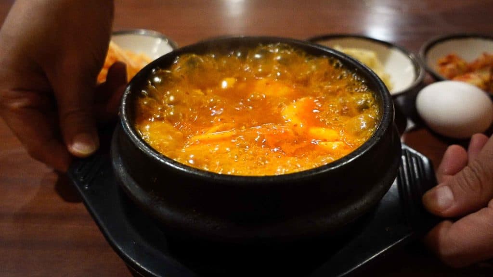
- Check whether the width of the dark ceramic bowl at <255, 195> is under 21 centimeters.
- Yes
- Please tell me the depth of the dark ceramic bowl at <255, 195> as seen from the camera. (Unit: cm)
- 27.4 centimeters
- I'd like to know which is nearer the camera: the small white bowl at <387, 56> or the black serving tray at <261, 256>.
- The black serving tray
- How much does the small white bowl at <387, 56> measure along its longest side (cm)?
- 11.8 centimeters
